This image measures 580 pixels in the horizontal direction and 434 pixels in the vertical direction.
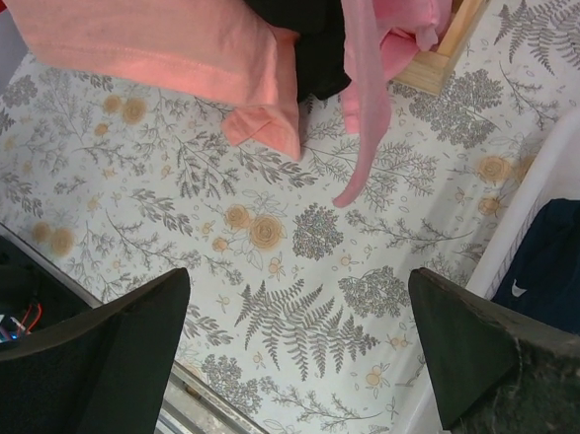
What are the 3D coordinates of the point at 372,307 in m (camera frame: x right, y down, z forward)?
(0.086, 0.094, 0.396)

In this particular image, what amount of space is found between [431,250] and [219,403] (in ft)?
0.926

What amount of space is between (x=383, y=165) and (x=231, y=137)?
184 mm

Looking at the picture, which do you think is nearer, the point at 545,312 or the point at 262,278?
the point at 545,312

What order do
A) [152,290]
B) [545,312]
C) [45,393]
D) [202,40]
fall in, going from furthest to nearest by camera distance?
[545,312]
[202,40]
[152,290]
[45,393]

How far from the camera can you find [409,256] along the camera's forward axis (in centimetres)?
39.5

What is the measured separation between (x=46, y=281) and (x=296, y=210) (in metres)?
0.346

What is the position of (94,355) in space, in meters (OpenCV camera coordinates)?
(-0.042, 0.030, 0.083)

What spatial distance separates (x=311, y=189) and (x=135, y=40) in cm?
23.3

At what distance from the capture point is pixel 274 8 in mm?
263

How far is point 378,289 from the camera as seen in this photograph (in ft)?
1.305

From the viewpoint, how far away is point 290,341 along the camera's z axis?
1.353ft

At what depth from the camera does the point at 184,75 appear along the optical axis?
295 mm

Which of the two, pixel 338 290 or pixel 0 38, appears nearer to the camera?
pixel 338 290

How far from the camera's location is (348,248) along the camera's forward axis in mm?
416

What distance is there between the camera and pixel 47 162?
1.842 feet

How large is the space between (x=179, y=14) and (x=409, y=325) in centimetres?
33.2

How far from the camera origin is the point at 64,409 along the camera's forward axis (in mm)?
73

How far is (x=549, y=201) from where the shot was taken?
0.333 metres

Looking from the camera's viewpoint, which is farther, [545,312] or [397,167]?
[397,167]

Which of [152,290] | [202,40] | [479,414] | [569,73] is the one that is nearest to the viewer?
[479,414]

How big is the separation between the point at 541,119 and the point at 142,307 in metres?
0.426

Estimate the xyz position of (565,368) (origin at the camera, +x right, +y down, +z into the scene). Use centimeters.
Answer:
(4.5, 2.5, 6.1)
